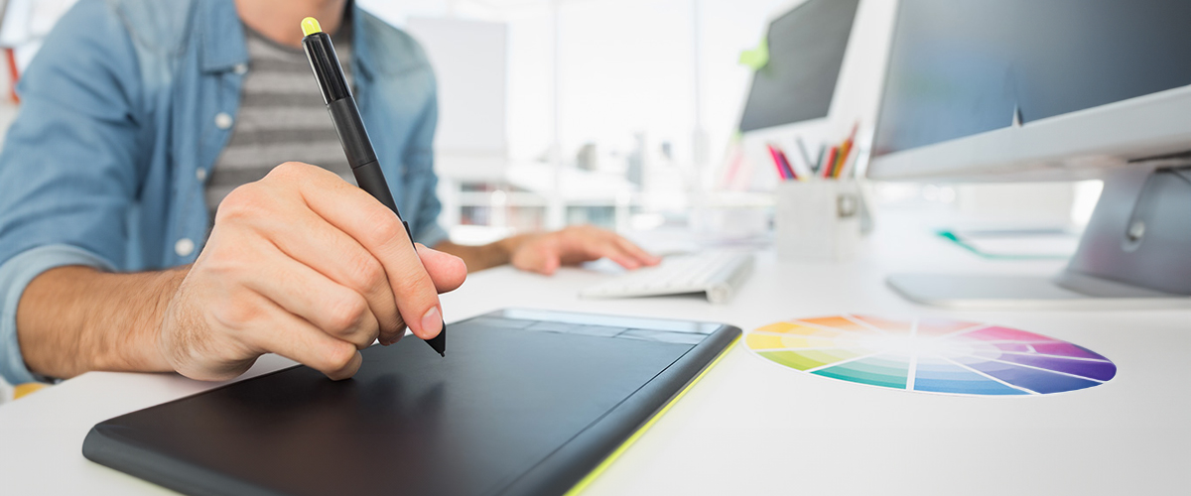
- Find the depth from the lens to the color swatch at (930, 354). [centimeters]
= 31.8
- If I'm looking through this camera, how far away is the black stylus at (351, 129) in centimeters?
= 28.4
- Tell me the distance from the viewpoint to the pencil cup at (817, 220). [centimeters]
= 68.3
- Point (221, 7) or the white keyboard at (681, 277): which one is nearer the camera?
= white keyboard at (681, 277)
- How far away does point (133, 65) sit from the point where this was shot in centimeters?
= 63.7
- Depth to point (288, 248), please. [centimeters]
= 26.5
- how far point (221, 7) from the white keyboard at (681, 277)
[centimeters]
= 59.2
